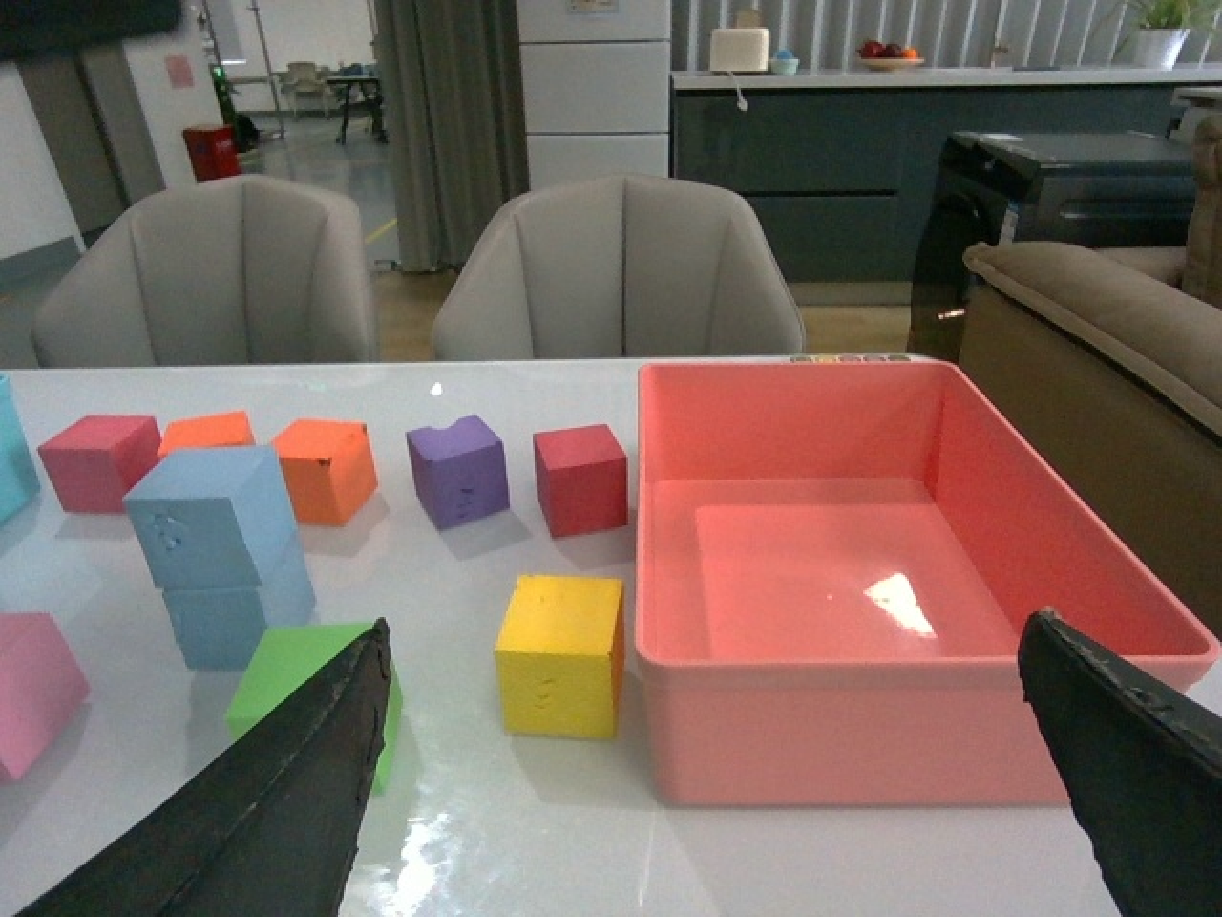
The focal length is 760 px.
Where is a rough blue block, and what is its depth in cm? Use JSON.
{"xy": [214, 520], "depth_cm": 40.4}
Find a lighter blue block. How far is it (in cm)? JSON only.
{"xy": [20, 478], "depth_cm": 62.0}
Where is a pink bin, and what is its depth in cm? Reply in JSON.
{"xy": [854, 535], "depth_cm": 56.6}
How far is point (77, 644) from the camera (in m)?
0.48
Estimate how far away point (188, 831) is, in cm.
6.6
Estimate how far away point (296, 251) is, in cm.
102.8
